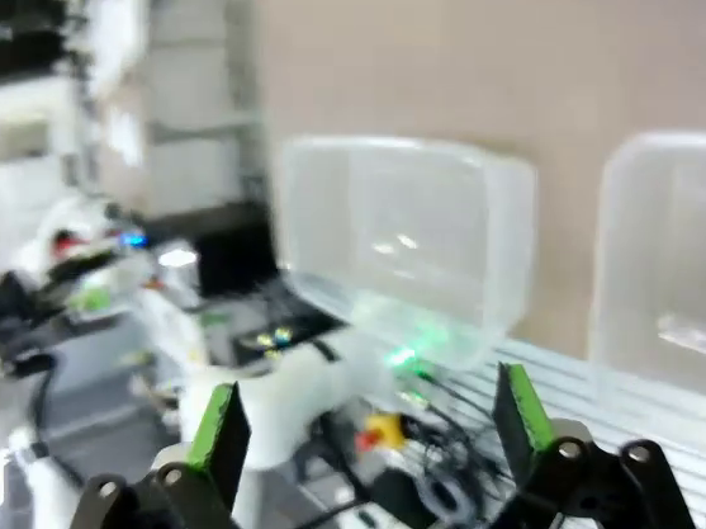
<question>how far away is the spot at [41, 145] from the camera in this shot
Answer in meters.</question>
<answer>3.490 m.</answer>
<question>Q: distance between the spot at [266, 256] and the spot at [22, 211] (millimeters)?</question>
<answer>3284 mm.</answer>
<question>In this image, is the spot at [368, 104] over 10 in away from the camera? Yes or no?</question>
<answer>Yes.</answer>
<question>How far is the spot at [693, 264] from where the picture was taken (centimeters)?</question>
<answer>31.0 cm.</answer>
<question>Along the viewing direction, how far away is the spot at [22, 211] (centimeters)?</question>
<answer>356.7 cm.</answer>
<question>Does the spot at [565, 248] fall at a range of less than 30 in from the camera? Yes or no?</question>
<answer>Yes.</answer>
